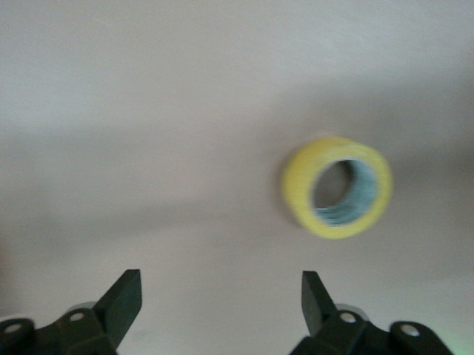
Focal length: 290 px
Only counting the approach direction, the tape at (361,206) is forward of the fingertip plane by 7.0 inches.
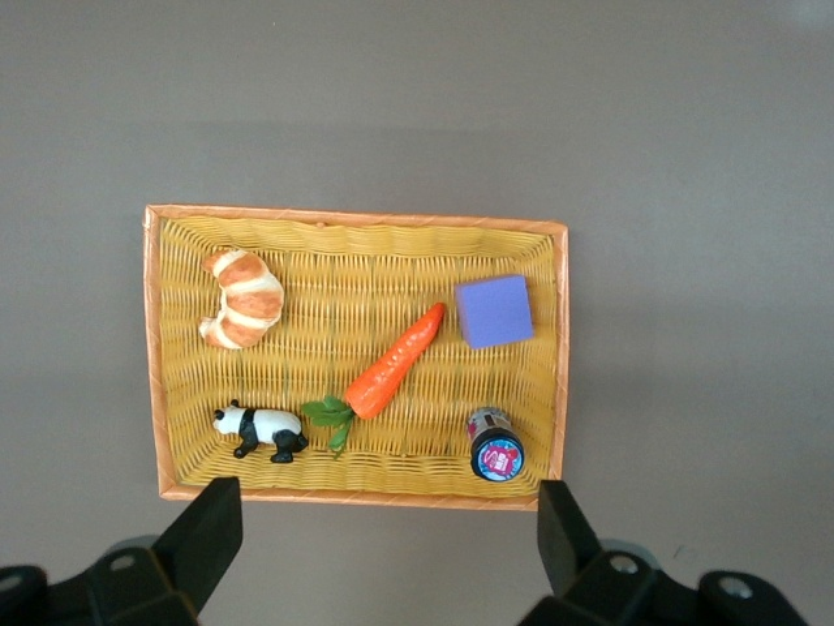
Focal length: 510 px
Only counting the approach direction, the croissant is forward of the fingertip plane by 12.6 inches.
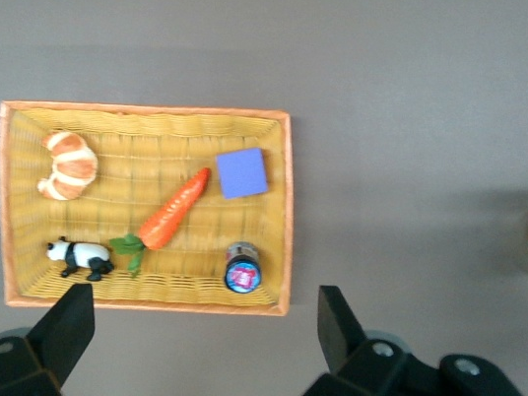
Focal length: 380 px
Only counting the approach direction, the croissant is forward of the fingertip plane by 14.3 inches.
